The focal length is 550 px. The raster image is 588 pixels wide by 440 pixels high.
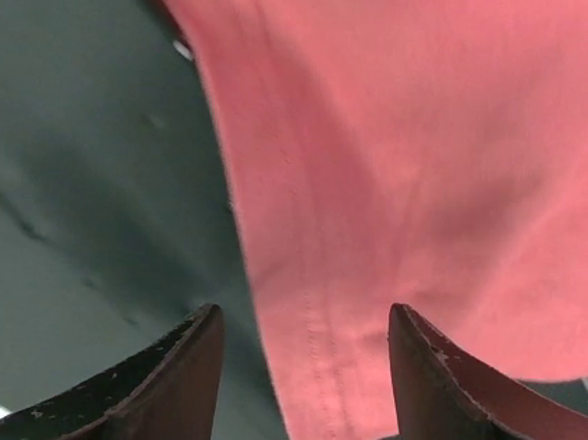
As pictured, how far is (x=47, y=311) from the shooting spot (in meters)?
0.157

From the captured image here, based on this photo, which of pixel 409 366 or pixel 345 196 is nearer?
pixel 409 366

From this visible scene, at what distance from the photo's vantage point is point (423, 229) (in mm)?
155

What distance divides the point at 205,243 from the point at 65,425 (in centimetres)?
8.4

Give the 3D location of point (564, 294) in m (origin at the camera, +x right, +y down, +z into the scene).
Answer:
(0.088, 0.024, 0.173)

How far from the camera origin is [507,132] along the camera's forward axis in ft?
0.473

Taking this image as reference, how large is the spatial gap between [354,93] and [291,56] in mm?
18

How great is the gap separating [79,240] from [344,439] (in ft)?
0.366

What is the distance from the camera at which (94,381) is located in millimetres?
91

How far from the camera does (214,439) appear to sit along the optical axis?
18.7 cm

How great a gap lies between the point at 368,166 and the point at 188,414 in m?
0.076

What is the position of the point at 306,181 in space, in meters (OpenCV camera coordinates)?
(0.003, -0.010, 0.144)

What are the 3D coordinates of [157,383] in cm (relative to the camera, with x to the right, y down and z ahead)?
(-2.2, 2.6, 8.9)

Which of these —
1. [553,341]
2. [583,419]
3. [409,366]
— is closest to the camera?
[583,419]

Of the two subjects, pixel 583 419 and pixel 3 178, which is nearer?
pixel 583 419

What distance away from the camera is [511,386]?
0.287 ft

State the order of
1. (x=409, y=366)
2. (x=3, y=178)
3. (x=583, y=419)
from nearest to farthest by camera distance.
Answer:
(x=583, y=419) → (x=409, y=366) → (x=3, y=178)

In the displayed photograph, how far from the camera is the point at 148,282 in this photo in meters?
0.155

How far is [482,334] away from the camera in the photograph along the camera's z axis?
6.98 inches

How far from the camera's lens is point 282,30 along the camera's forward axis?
0.416 ft

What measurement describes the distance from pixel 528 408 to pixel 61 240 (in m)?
0.120

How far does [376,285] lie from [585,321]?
0.255 ft

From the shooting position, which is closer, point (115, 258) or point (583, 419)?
point (583, 419)
